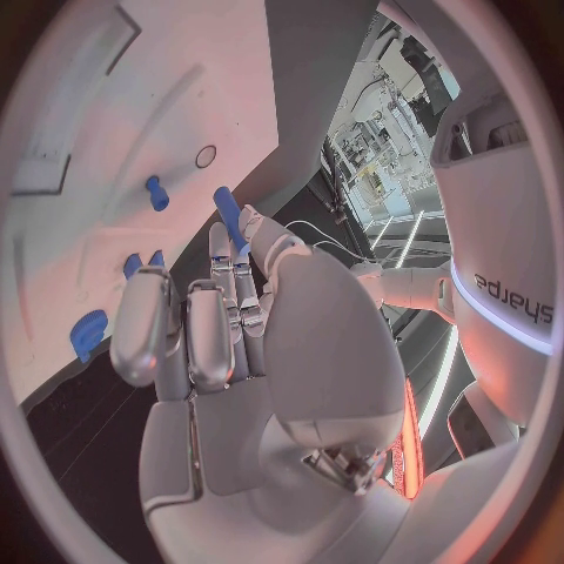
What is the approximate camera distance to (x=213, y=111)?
0.088 m

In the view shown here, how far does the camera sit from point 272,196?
0.404 metres

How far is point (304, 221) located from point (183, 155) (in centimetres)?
58.0

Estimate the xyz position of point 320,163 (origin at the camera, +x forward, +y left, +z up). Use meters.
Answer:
(0.533, -0.168, 0.362)

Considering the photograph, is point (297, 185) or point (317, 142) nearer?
point (317, 142)

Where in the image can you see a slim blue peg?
[229, 216]

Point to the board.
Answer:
(106, 106)

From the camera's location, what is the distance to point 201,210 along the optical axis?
19.1 centimetres

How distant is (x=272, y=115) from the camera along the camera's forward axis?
14.0cm

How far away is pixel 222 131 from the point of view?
111 mm

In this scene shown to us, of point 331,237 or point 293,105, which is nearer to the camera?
point 293,105

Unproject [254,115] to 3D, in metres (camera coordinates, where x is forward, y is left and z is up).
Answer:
(0.123, 0.022, 0.131)

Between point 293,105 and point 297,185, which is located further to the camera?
point 297,185

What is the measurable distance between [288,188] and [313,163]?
10.0 centimetres

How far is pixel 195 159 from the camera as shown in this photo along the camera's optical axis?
11.1 cm

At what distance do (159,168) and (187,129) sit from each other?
0.102 ft

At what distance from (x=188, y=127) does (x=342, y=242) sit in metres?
0.675

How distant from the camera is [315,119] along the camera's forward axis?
0.207 metres

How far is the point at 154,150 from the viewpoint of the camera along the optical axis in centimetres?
7.4
